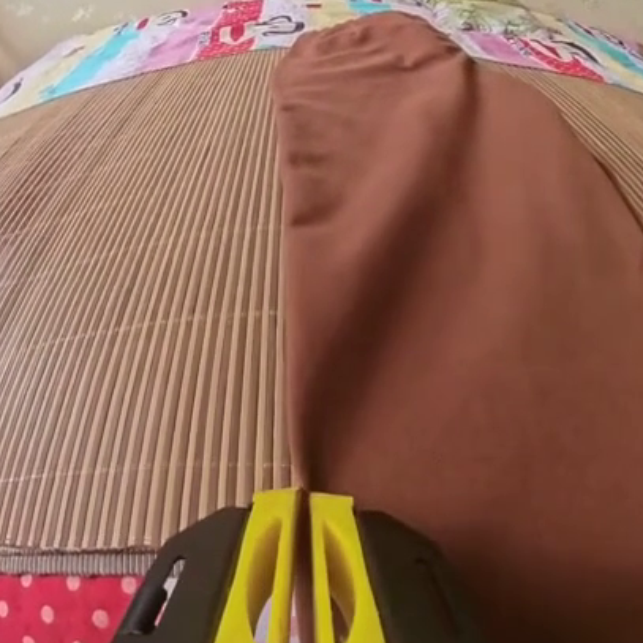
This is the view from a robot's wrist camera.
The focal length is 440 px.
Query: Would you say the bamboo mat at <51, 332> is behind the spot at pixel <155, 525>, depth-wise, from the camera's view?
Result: yes
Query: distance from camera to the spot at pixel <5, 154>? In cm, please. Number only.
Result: 58.0
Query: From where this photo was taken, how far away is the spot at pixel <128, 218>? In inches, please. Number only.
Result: 14.5
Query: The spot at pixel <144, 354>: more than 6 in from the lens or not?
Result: yes
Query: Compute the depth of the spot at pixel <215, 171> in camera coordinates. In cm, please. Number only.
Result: 40.6
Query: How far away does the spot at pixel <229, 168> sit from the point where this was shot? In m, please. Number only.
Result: 0.408
